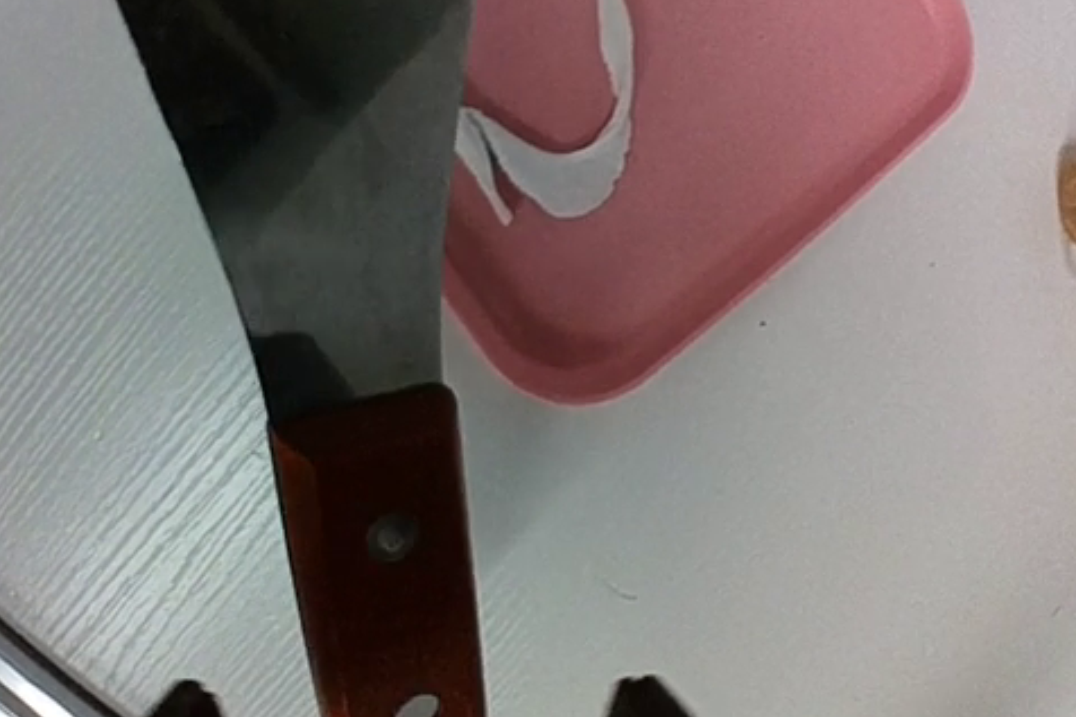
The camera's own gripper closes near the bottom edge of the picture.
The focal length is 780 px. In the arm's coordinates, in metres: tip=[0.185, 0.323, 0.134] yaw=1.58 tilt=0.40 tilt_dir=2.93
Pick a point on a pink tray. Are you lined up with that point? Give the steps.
Pink tray: pixel (805, 48)
Going straight down, the gripper lands at: (390, 460)
Error right in the image ≈ 0.140 m
Error up in the image ≈ 0.133 m
Image right, in the arm's axes = (cos(yaw), sin(yaw)) = (cos(1.58), sin(1.58)) = (-0.009, 1.000)
Image up, in the arm's axes = (-sin(yaw), cos(yaw)) = (-1.000, -0.009)
Move = error right × image right + error up × image up = 0.140 × (-0.009, 1.000) + 0.133 × (-1.000, -0.009) = (-0.134, 0.139) m
Target = tip + move = (0.185, 0.323) + (-0.134, 0.139) = (0.051, 0.462) m
Distance to move = √((-0.134)² + 0.139²) = 0.193 m
Lined up (within 0.02 m)? 0.193 ≥ 0.02, so no
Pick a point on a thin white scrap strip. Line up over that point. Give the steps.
Thin white scrap strip: pixel (568, 184)
Going straight down, the gripper lands at: (390, 460)
Error right in the image ≈ 0.054 m
Error up in the image ≈ 0.083 m
Image right, in the arm's axes = (cos(yaw), sin(yaw)) = (cos(1.58), sin(1.58)) = (-0.009, 1.000)
Image up, in the arm's axes = (-sin(yaw), cos(yaw)) = (-1.000, -0.009)
Move = error right × image right + error up × image up = 0.054 × (-0.009, 1.000) + 0.083 × (-1.000, -0.009) = (-0.083, 0.053) m
Target = tip + move = (0.185, 0.323) + (-0.083, 0.053) = (0.102, 0.376) m
Distance to move = √((-0.083)² + 0.053²) = 0.098 m
Lined up before moving (within 0.02 m)? 0.098 ≥ 0.02, so no
